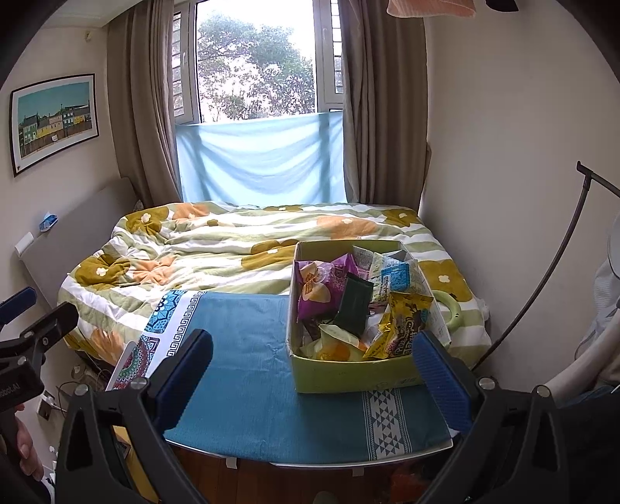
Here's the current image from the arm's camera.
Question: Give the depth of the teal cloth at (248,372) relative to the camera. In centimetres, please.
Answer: About 40.3 centimetres.

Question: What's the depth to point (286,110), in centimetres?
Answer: About 133.2 centimetres.

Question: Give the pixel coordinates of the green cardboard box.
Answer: (349,374)

